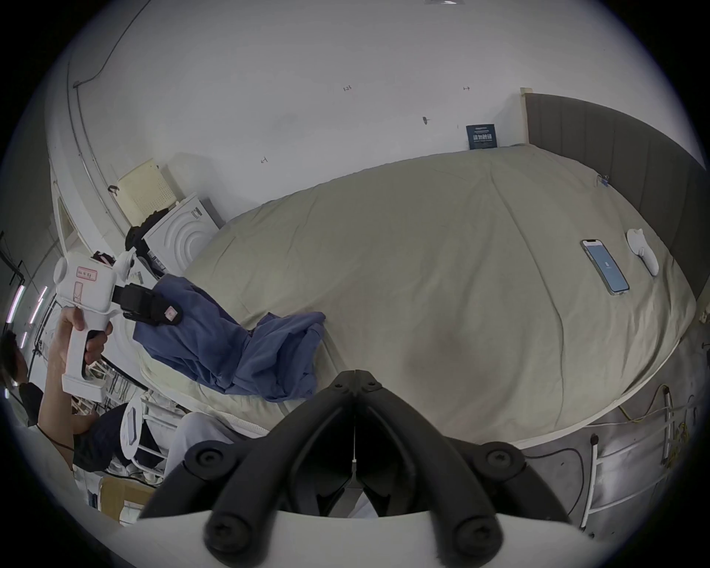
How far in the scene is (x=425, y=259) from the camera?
1.278 feet

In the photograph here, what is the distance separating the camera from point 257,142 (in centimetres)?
100.7

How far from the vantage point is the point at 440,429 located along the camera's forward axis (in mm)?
196

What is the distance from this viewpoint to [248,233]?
87.3cm

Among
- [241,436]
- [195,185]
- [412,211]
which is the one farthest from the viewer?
[195,185]

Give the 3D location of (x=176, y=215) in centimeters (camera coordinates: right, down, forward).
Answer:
(-117.5, -45.8, 100.7)

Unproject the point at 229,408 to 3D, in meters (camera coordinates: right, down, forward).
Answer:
(-0.239, 0.236, 0.306)

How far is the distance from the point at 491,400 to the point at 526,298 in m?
0.170

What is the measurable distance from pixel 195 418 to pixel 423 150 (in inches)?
55.10

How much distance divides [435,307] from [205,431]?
0.489 metres

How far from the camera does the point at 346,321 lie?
1.161 ft

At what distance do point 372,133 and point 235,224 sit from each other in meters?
0.941

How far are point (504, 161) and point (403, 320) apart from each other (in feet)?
2.556

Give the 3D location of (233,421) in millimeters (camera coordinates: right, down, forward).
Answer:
(-251, 282, 324)

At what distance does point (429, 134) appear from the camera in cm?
89.1

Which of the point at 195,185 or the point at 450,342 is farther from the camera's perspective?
the point at 195,185

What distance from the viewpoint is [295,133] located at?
0.969 meters

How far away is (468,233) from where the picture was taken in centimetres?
39.7

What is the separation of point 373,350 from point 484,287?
0.682 feet

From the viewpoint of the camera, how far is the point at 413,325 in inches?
12.05

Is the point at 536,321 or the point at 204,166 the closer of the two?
the point at 536,321

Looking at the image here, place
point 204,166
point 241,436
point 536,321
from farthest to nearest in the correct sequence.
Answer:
1. point 204,166
2. point 241,436
3. point 536,321

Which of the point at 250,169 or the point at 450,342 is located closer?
the point at 450,342
